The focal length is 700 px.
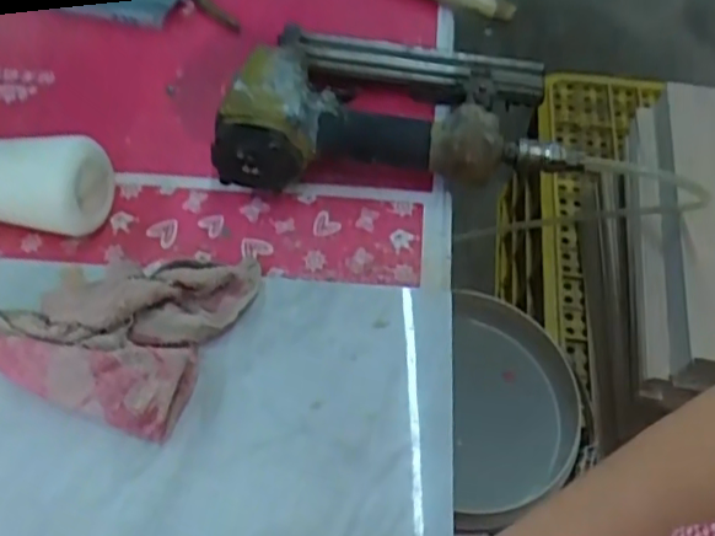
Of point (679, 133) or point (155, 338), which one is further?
point (679, 133)

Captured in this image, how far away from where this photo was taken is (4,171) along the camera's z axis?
1.470 feet

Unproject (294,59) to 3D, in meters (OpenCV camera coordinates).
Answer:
(-0.047, -0.155, 0.522)

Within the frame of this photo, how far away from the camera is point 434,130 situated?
484mm

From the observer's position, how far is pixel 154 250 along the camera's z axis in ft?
1.61

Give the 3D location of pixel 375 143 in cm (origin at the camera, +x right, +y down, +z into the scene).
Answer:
(1.3, -8.9, 50.1)

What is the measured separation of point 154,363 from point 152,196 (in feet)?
0.52

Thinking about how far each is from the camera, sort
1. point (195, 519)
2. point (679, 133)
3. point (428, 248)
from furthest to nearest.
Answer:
point (679, 133) > point (428, 248) > point (195, 519)

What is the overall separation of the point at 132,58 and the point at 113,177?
0.14m

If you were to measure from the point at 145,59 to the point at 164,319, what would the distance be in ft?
0.90

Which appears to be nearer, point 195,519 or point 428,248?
point 195,519

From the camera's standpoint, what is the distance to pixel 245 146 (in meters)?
0.47

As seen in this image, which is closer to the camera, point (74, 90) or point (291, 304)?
point (291, 304)

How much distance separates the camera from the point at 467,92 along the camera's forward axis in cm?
54.6

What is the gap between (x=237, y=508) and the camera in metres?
0.39

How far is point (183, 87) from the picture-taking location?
58.0 centimetres

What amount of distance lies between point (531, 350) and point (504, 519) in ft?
0.72

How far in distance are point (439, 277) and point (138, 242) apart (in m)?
0.21

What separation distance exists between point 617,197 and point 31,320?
1.882ft

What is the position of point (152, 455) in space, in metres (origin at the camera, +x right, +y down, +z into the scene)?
(-0.115, 0.105, 0.394)

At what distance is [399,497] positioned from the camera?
0.39 m

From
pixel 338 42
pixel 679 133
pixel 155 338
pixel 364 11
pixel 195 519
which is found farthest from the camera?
pixel 679 133

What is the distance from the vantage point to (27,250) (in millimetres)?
494
